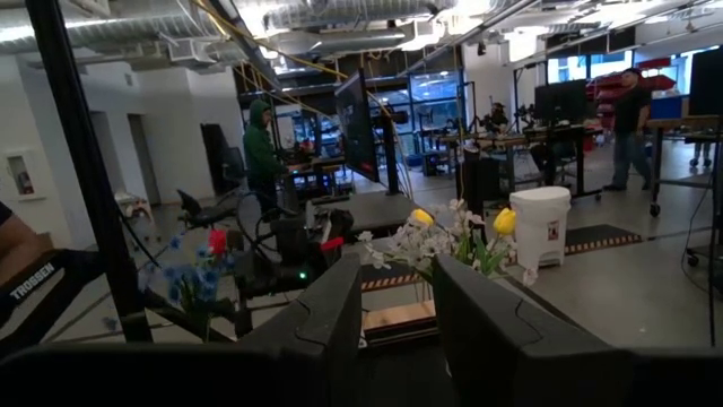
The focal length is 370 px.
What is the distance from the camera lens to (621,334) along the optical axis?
201.5cm

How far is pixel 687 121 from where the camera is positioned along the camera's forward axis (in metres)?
2.78

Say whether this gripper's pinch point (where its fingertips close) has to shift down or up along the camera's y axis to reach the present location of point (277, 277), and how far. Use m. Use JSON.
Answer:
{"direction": "down", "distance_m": 0.109}

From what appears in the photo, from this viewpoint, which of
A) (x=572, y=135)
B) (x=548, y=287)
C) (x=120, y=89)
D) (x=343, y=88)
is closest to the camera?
(x=343, y=88)

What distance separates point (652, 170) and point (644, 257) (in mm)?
1375

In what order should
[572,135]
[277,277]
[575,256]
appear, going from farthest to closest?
[572,135], [575,256], [277,277]

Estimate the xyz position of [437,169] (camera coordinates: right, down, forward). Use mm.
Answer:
(1196, -564, 5944)

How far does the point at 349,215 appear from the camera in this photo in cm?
95.9

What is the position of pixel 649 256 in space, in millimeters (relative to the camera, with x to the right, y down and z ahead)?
(2271, 418, 2876)

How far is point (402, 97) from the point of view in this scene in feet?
19.43

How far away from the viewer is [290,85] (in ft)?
18.73

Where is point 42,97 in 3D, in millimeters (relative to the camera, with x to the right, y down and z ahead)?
(-4075, -1339, 4561)

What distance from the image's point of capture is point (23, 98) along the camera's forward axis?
4384 millimetres

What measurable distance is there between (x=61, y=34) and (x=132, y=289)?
1.507ft

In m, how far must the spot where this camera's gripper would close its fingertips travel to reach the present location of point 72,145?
0.74

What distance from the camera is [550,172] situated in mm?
4569

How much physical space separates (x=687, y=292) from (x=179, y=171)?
5885mm

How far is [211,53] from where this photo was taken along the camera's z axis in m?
5.06

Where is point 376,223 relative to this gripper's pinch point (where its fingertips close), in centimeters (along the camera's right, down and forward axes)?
(3.2, 4.9, 114.4)

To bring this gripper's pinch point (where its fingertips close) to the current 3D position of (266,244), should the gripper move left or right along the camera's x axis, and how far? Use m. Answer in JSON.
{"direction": "left", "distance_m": 0.189}

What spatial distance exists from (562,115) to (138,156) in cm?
576.8

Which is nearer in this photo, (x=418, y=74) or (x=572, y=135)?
(x=572, y=135)

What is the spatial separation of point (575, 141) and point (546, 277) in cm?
244.3

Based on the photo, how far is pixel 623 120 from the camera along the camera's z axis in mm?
4329

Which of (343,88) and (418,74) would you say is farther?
(418,74)

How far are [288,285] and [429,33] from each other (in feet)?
18.62
